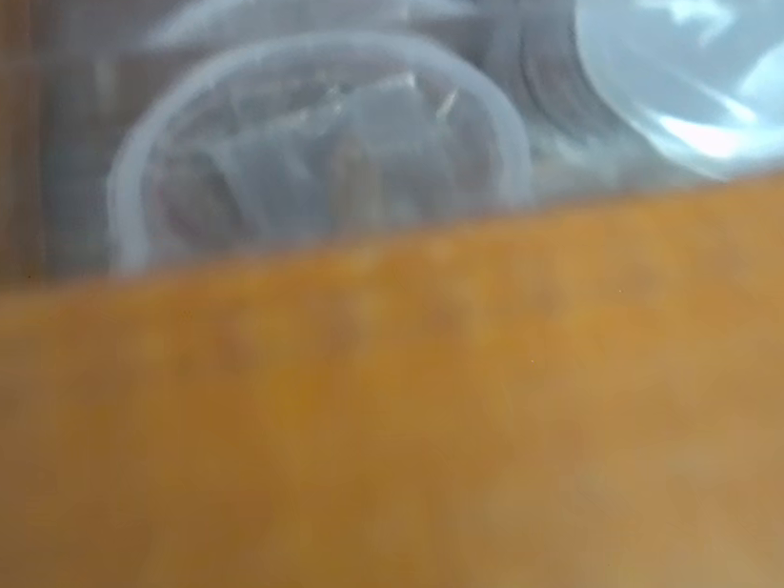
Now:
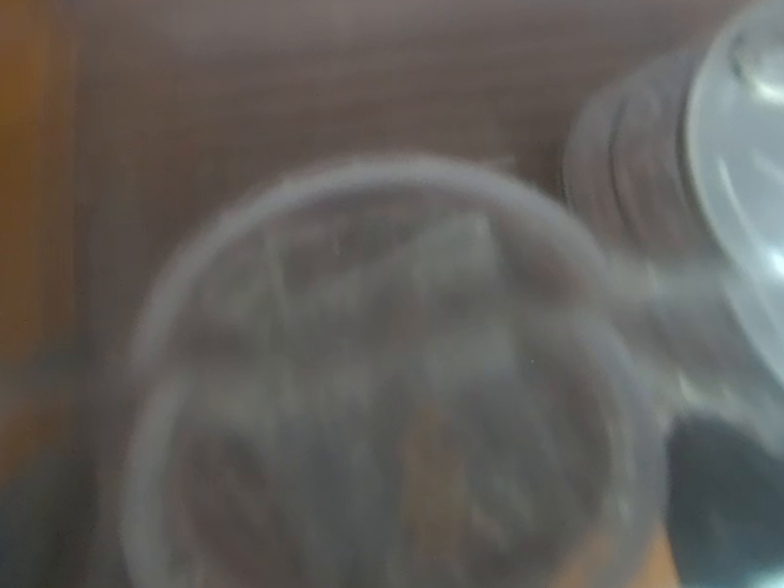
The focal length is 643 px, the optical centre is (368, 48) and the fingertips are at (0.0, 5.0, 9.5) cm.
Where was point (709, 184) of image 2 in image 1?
out of view
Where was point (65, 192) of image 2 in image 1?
[25, 19]
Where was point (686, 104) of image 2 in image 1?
out of view
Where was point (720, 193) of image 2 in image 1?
out of view
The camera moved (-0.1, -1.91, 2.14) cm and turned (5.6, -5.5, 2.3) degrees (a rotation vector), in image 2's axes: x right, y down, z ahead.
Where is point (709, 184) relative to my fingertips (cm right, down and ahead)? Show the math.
In image 1: out of view, so can't triangulate
Depth by eye ~ 9.5 cm
Right of the camera = (x - centre x) * depth / focal length = (709 - 368) * 9.5 / 643 = 5.0 cm
Down from the camera = (y - centre y) * depth / focal length = (184 - 48) * 9.5 / 643 = 2.0 cm
From the fingertips = (right, down, depth) - fingertips = (5.0, 2.0, 9.5) - (0.0, 5.0, 9.5) = (5.0, -3.0, 0.0) cm
Would closing now pinch that exact spot? no
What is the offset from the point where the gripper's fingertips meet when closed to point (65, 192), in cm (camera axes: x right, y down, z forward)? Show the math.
In image 1: (25, 19)
Lens distortion: small, but non-square pixels can throw off triangulation
Depth by eye ~ 16.6 cm
Right of the camera ~ -7.8 cm
Down from the camera ~ 3.5 cm
From the fingertips = (right, down, depth) - fingertips = (-7.8, 3.5, 16.6) - (0.0, 5.0, 9.5) = (-7.8, -1.5, 7.1) cm
Would closing now pinch that exact spot? no
